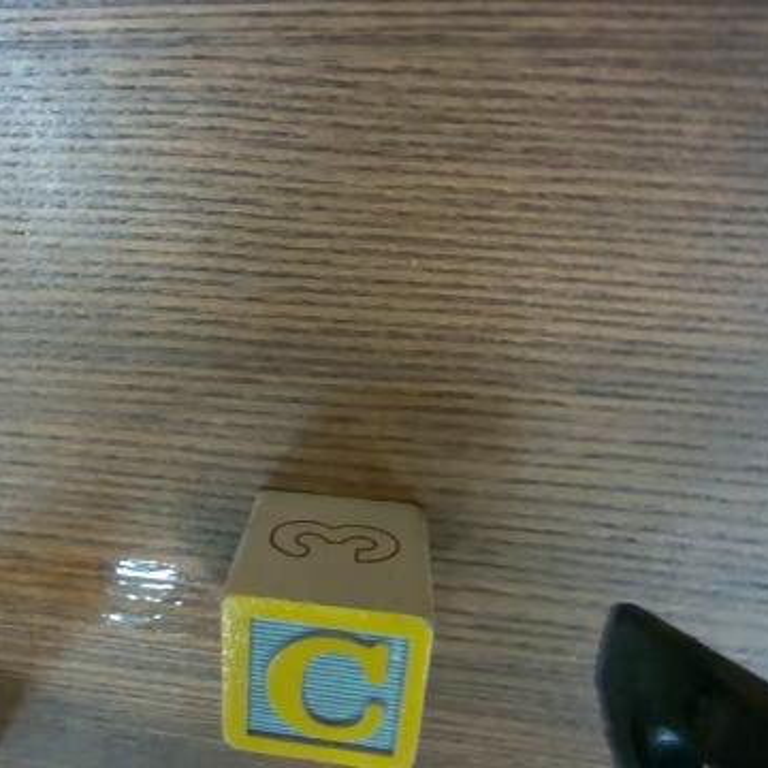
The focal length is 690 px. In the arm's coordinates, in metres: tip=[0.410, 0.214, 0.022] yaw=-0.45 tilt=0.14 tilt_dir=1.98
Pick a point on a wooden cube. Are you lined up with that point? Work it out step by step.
Wooden cube: at (329, 583)
Spot straight below the gripper: (295, 632)
Error right in the picture ≈ 0.004 m
Error up in the picture ≈ 0.004 m
Picture right, in the arm's axes = (cos(yaw), sin(yaw)) = (cos(-0.45), sin(-0.45)) = (0.900, -0.435)
Picture up, in the arm's axes = (-sin(yaw), cos(yaw)) = (0.435, 0.900)
Move = error right · picture right + error up · picture up = 0.004 · (0.900, -0.435) + 0.004 · (0.435, 0.900) = (0.005, 0.002) m
Target = tip + move = (0.410, 0.214) + (0.005, 0.002) = (0.415, 0.216) m
Length of the move = √(0.005² + 0.002²) = 0.005 m
Lined up (within 0.02 m)? 0.005 < 0.02, so yes
